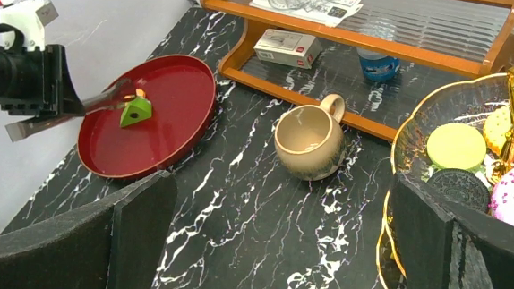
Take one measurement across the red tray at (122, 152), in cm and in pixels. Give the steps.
Physical size ≈ 29.6 cm
Edge pixels: (102, 175), (199, 60)
Apparent size = √((199 − 102)² + (175 − 60)²) = 150 px
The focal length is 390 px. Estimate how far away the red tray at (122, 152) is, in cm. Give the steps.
Distance from the camera = focal length × physical size / apparent size = 390 × 29.6 / 150 = 77.0 cm
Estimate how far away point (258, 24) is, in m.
0.780
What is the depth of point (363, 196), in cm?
55.7
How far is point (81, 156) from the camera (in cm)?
73.6
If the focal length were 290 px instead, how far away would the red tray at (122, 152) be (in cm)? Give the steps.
Distance from the camera = focal length × physical size / apparent size = 290 × 29.6 / 150 = 57.2 cm
